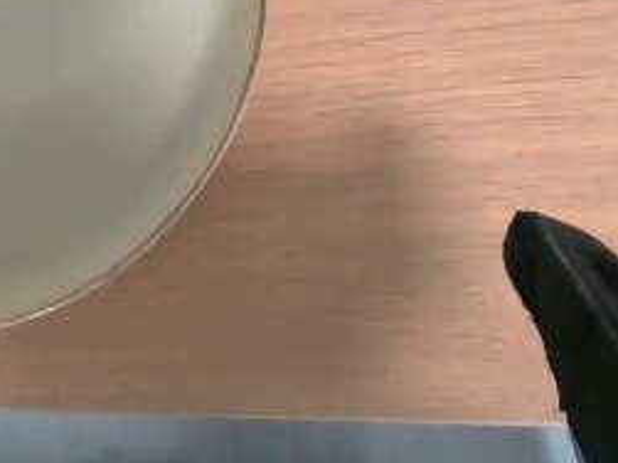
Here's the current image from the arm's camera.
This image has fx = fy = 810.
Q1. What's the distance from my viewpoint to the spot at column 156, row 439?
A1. 947 millimeters

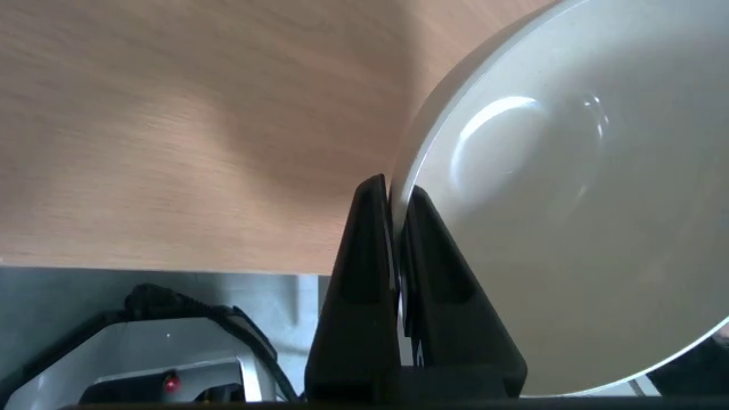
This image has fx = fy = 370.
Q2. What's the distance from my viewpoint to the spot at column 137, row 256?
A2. 127 millimeters

